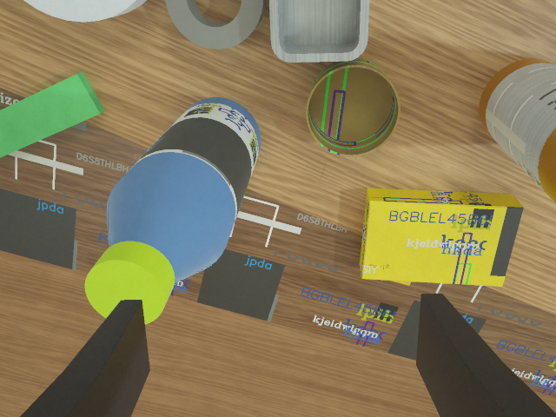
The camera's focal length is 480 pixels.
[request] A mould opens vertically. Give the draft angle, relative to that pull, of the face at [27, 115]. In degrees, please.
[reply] 90 degrees
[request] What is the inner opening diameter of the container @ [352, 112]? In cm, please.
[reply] 5.4cm
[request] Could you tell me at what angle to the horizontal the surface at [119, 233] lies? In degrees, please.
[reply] 65 degrees
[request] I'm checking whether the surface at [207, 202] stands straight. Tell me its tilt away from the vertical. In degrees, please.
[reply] 25 degrees
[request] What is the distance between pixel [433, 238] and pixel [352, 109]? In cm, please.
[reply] 10.4cm
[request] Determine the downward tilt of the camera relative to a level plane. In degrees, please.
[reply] 63 degrees
